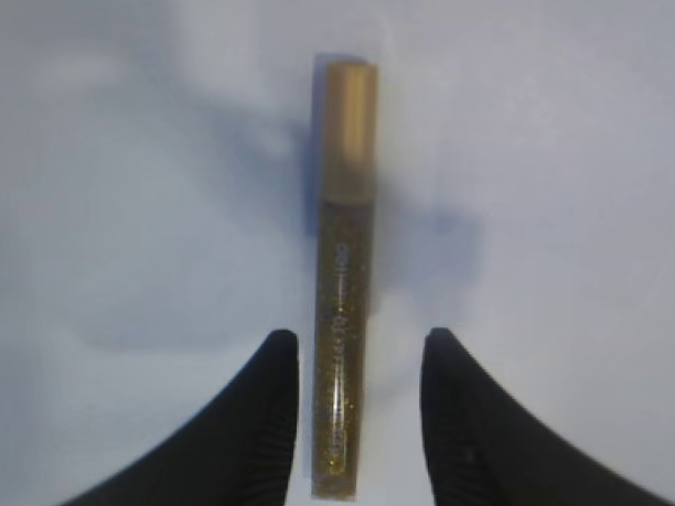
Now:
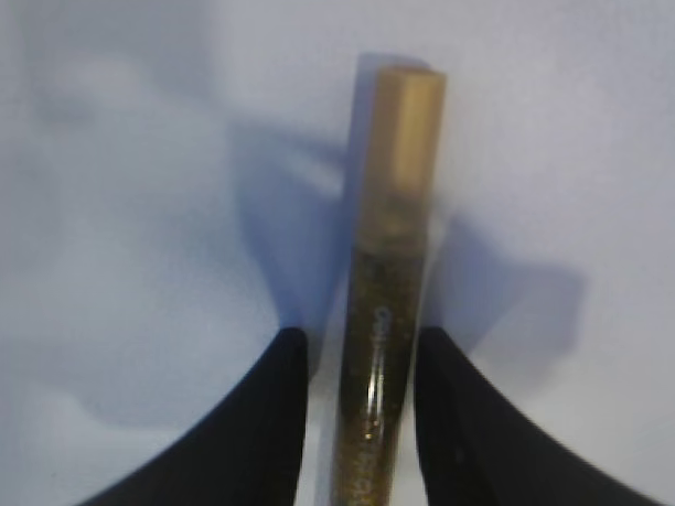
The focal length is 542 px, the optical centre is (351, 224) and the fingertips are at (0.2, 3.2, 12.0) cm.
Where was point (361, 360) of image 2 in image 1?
[328, 288]
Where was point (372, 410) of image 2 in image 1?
[339, 329]
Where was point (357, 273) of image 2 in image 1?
[322, 219]
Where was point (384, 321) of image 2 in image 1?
[343, 254]
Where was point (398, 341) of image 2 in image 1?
[356, 271]
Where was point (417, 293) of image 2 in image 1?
[369, 234]
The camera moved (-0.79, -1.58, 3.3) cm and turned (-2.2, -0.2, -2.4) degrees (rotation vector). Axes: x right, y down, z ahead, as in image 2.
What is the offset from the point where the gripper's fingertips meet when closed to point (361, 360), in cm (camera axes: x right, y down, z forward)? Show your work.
In image 1: (328, 288)
Lens distortion: small
Without the rotation = (328, 288) rotated by (2.2, 0.2, 2.4) degrees = (328, 266)
Parallax in y = 266 − 360 = -94 px
Pixels from centre = 266 − 224 = 42 px
Depth = (focal length × move down − pixels from centre × move ahead) / parallax = (542 × (-1.58) − 42 × 3.3) / (-94) = (-856.36 − 138.6) / (-94) = -994.96 / (-94) = 10.6 cm
Right of the camera = (x − centre x) × depth / focal length = (361 − 351) × 10.6 / 542 = 0.2 cm
Down from the camera = (y − centre y) × depth / focal length = (360 − 224) × 10.6 / 542 = 2.7 cm
Offset = (right, down, depth) − fingertips = (0.2, 2.7, 10.6) − (0.2, 3.2, 12.0) = (0.0, -0.5, -1.4) cm
Between the fingers? maybe
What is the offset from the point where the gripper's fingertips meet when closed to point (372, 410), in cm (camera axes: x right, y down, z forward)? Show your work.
In image 1: (339, 329)
Lens distortion: small
Without the rotation = (339, 329) rotated by (2.2, 0.2, 2.4) degrees = (337, 307)
Parallax in y = 307 − 410 = -103 px
Pixels from centre = 307 − 224 = 83 px
Depth = (focal length × move down − pixels from centre × move ahead) / parallax = (542 × (-1.58) − 83 × 3.3) / (-103) = (-856.36 − 273.9) / (-103) = -1130.26 / (-103) = 11.0 cm
Right of the camera = (x − centre x) × depth / focal length = (372 − 351) × 11.0 / 542 = 0.4 cm
Down from the camera = (y − centre y) × depth / focal length = (410 − 224) × 11.0 / 542 = 3.8 cm
Offset = (right, down, depth) − fingertips = (0.4, 3.8, 11.0) − (0.2, 3.2, 12.0) = (0.2, 0.6, -1.0) cm
Between the fingers? yes
